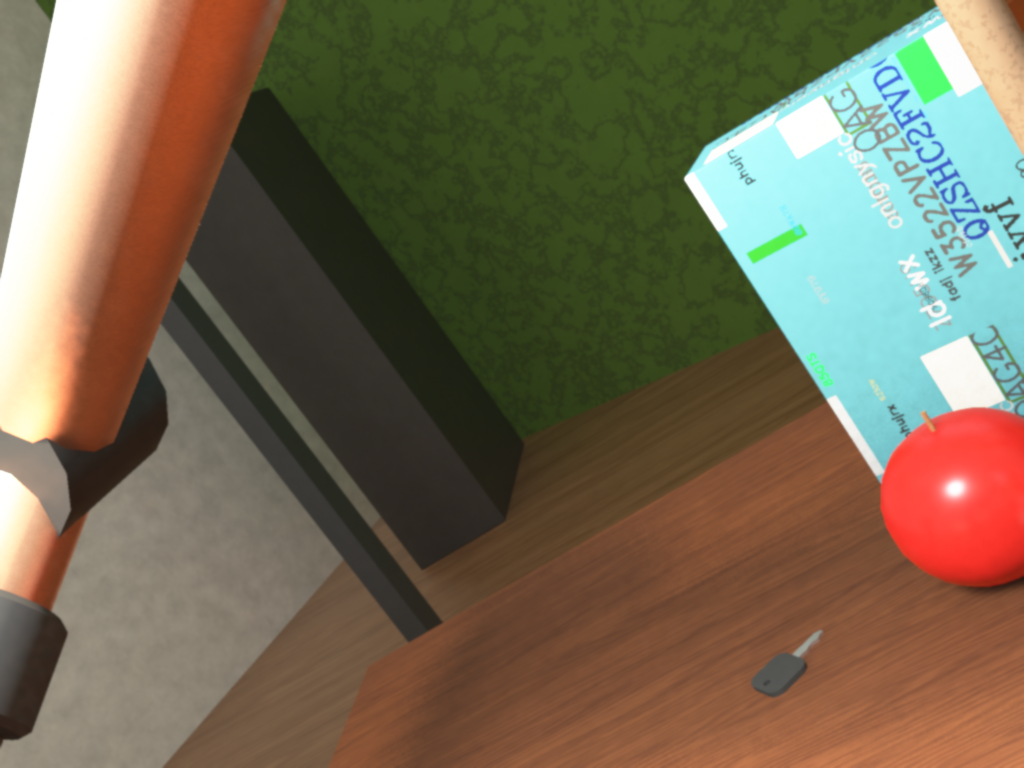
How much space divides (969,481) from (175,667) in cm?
329.6

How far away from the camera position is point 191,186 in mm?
335

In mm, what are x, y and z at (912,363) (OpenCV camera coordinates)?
(216, -11, 648)

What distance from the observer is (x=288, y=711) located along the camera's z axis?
313.1cm

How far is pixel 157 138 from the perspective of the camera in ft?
1.023

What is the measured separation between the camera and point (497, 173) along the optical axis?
3.527 metres

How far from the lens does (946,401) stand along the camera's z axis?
0.652m

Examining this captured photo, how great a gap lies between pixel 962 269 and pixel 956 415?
10.1cm

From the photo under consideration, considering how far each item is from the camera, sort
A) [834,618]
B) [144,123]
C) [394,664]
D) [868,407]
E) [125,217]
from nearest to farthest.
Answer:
[144,123]
[125,217]
[834,618]
[868,407]
[394,664]

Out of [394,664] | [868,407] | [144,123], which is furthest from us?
[394,664]

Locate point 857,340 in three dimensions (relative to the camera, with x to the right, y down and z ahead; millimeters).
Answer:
(187, -24, 652)

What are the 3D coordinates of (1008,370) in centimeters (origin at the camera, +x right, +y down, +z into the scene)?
(26.1, -0.7, 63.3)

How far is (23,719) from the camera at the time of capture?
424mm

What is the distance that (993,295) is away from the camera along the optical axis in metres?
0.618

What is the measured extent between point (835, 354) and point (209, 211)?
8.975 ft

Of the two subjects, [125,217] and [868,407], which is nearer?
[125,217]

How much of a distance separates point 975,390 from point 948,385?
0.014 m

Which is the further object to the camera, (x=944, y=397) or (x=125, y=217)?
(x=944, y=397)

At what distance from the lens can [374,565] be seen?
152.3cm

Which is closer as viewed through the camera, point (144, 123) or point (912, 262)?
point (144, 123)

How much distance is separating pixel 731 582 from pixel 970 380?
0.182m

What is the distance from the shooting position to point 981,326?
2.058ft

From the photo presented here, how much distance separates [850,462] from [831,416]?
84 millimetres
